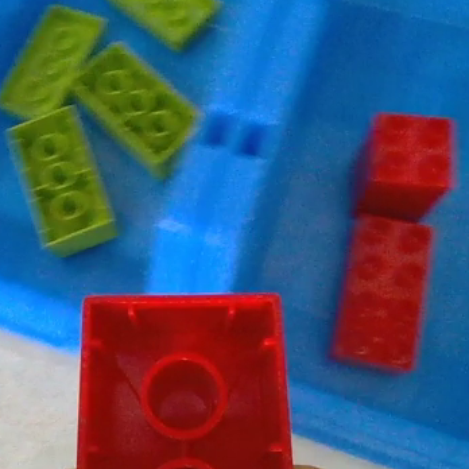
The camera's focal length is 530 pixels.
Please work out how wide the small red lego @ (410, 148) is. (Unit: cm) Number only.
3
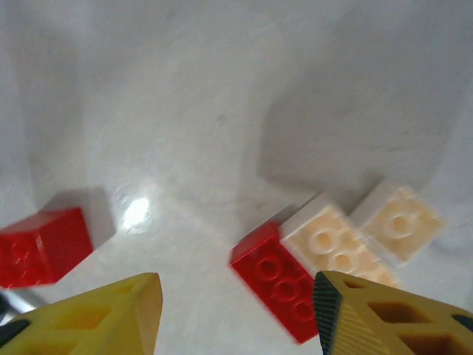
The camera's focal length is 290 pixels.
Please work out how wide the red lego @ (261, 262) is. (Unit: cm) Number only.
3
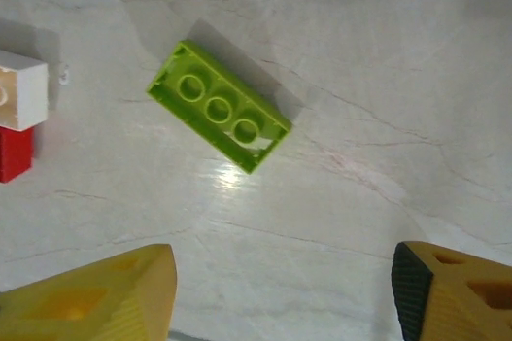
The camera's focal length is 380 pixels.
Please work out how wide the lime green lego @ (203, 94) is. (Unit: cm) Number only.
3
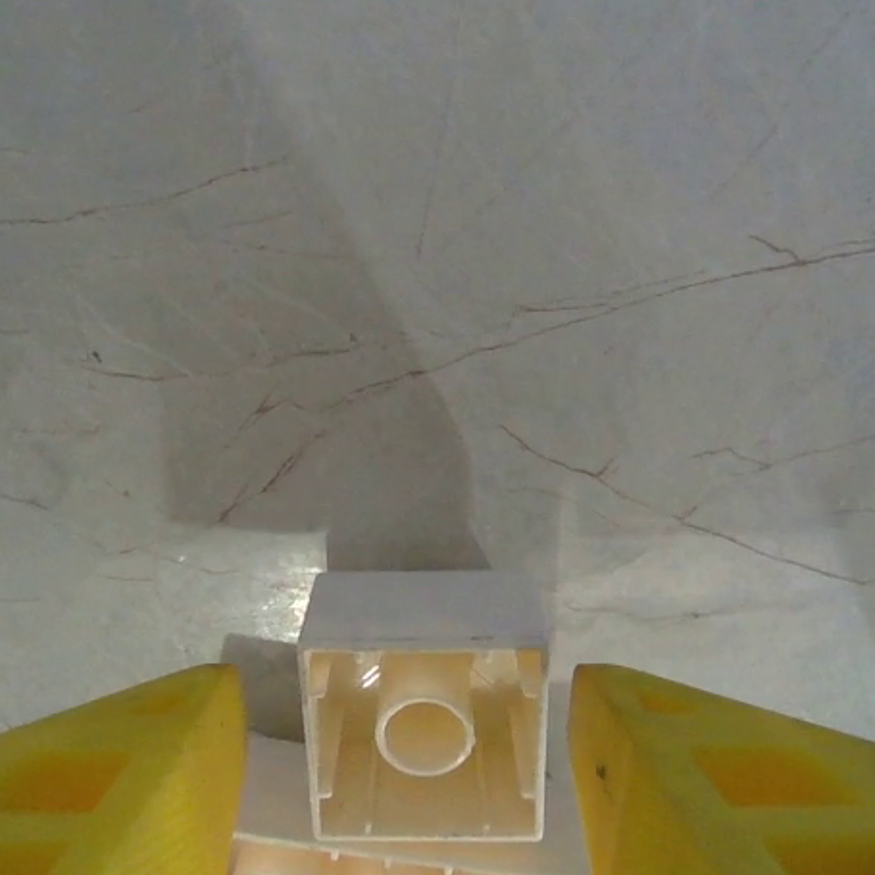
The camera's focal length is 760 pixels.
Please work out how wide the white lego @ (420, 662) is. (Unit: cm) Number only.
3
